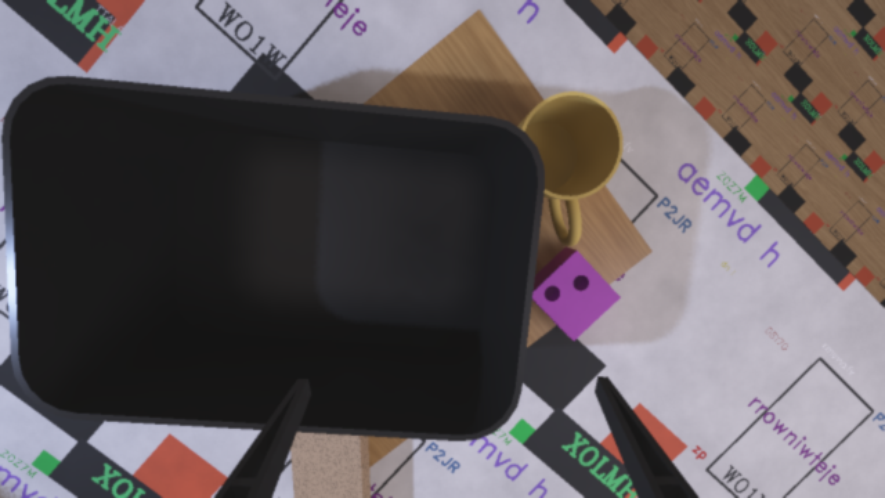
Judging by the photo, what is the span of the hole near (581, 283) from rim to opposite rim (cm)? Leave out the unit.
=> 1.5
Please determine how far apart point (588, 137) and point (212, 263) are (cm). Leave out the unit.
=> 36.1
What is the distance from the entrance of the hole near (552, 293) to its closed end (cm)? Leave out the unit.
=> 1.7
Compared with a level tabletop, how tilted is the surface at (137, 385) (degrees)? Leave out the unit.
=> 90
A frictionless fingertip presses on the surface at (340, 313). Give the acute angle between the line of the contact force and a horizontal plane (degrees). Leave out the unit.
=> 90
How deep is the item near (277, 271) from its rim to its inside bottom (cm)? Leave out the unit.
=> 14.6
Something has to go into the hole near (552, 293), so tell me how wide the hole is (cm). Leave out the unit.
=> 1.5
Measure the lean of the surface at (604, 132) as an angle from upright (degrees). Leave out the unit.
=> 2
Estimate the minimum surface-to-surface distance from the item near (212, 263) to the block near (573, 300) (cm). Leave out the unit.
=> 3.2
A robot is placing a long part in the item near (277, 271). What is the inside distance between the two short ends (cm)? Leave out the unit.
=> 29.2
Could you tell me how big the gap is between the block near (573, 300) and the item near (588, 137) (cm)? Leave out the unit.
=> 1.4
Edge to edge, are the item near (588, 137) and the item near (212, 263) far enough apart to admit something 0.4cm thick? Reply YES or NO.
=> YES
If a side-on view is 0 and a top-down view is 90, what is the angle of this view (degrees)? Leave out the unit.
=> 83
